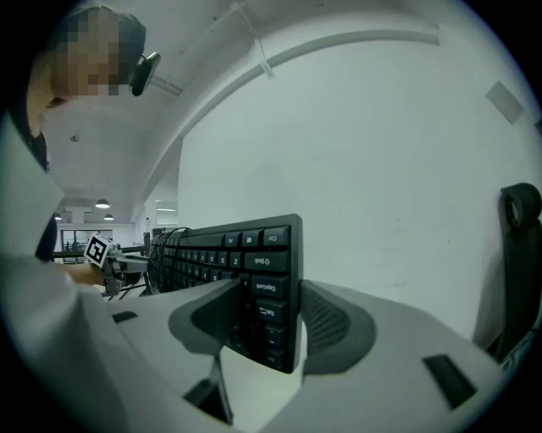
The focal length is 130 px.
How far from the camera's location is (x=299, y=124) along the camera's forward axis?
1.512ft

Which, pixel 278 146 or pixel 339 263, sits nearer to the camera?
pixel 339 263

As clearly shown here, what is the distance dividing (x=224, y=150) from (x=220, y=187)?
223mm

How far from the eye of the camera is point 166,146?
1200mm

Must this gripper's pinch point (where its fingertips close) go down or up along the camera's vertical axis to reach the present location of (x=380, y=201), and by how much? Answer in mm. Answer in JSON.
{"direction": "up", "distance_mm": 100}

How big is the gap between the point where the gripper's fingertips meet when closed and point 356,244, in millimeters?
375

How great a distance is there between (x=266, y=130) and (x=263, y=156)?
0.141 metres

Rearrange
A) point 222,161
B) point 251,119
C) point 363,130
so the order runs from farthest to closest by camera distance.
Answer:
1. point 222,161
2. point 251,119
3. point 363,130

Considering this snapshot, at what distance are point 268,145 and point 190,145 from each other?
0.861m

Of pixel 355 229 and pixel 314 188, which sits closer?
pixel 355 229

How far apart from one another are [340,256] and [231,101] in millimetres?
1113

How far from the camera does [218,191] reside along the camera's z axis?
683 mm

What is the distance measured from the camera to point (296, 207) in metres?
0.463

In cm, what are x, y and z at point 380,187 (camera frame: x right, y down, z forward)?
(34.1, -9.3, 32.7)

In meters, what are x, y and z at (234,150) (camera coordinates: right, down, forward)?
(-0.211, -0.367, 0.638)

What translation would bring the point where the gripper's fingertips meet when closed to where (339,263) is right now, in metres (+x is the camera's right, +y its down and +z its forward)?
(0.228, 0.102, 0.276)

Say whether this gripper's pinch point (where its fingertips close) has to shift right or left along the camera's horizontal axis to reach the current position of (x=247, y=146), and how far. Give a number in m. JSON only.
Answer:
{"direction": "left", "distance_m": 0.118}

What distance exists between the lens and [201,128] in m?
0.858

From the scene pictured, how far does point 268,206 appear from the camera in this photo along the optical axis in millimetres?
524

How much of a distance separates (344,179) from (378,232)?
0.667 ft

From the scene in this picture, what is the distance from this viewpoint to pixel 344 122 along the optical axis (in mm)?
375

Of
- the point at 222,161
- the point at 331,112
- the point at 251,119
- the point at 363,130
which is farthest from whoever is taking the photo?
the point at 222,161

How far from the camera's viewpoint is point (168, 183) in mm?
3590

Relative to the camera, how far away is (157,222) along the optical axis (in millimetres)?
3407

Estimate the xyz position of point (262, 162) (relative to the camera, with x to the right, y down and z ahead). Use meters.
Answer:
(-0.043, -0.241, 0.542)

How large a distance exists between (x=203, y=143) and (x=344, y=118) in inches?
36.16
